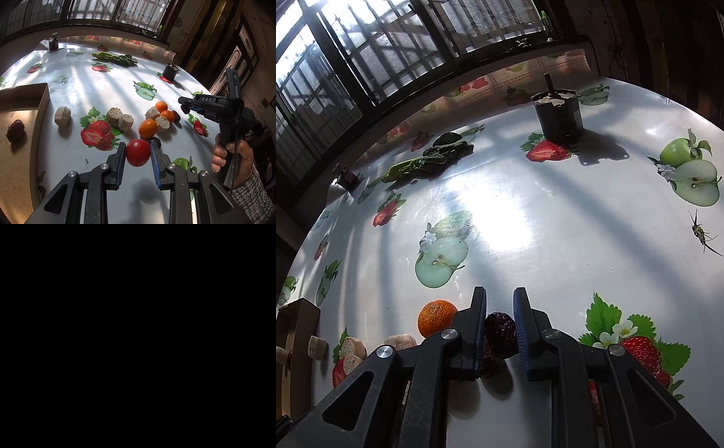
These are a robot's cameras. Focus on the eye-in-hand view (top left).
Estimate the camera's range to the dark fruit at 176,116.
25.1 centimetres

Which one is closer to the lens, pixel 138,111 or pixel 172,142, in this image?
pixel 172,142

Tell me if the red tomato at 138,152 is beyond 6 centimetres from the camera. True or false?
true

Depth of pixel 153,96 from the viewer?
31.4 centimetres

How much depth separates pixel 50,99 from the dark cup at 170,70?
24.9 centimetres

